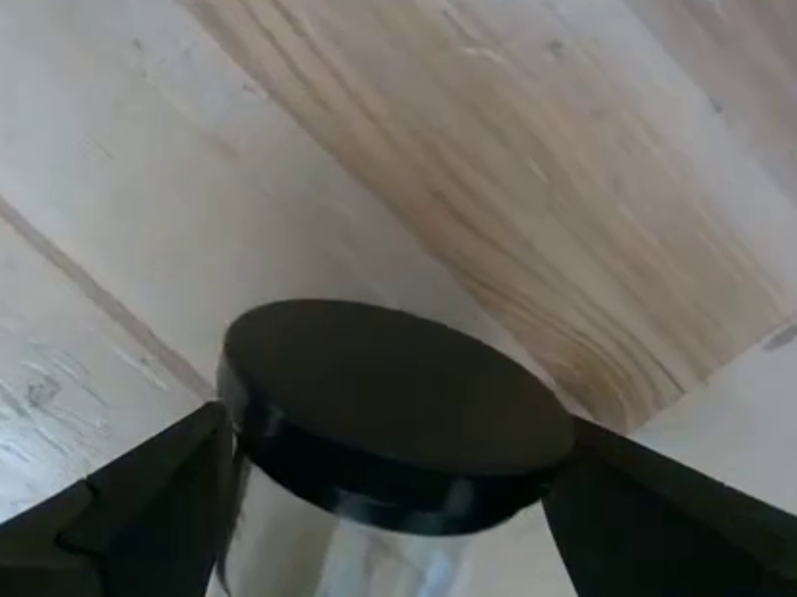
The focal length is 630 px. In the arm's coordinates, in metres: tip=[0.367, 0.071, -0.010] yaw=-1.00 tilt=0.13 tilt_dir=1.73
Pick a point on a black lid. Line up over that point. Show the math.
Black lid: at (398, 423)
Going straight down, the gripper lands at: (385, 430)
Error right in the image ≈ 0.001 m
Error up in the image ≈ 0.015 m
Image right, in the arm's axes = (cos(yaw), sin(yaw)) = (cos(-1.00), sin(-1.00)) = (0.540, -0.841)
Image up, in the arm's axes = (-sin(yaw), cos(yaw)) = (0.841, 0.540)
Move = error right · image right + error up · image up = 0.001 · (0.540, -0.841) + 0.015 · (0.841, 0.540) = (0.013, 0.007) m
Target = tip + move = (0.367, 0.071) + (0.013, 0.007) = (0.380, 0.078) m
Distance to move = √(0.013² + 0.007²) = 0.015 m
Lined up before moving (within 0.02 m)? 0.015 < 0.02, so yes
